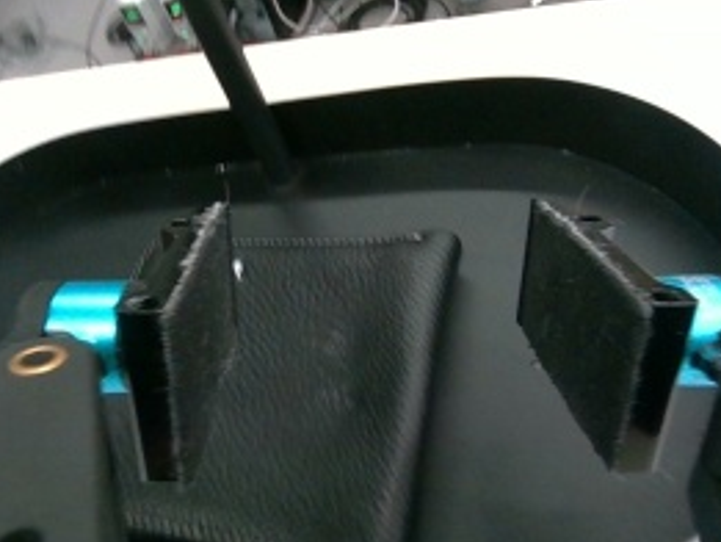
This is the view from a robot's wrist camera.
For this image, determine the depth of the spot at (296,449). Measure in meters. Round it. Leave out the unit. 0.15
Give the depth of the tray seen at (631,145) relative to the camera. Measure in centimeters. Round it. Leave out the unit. 19
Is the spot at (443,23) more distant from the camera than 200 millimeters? yes
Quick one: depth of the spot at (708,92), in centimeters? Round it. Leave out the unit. 22
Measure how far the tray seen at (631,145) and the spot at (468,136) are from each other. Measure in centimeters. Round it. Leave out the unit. 5
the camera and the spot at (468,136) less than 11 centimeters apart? no
